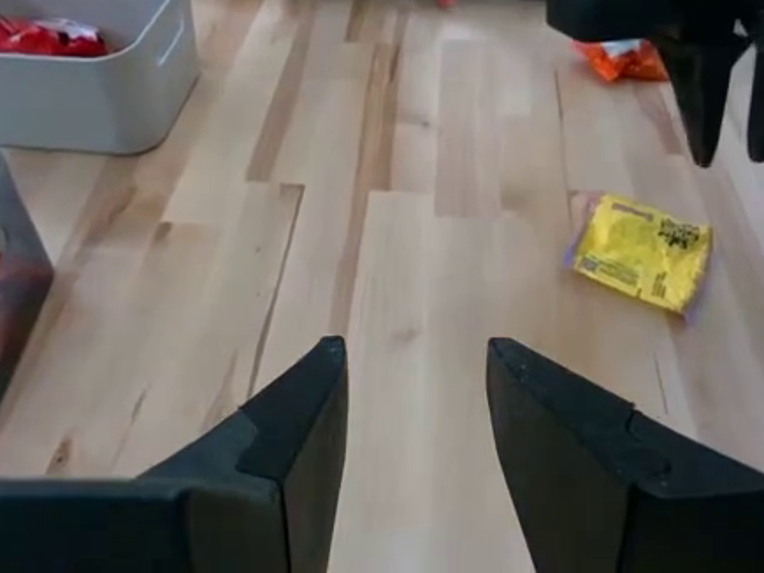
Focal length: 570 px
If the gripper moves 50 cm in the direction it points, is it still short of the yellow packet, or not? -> no
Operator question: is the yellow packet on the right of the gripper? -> yes
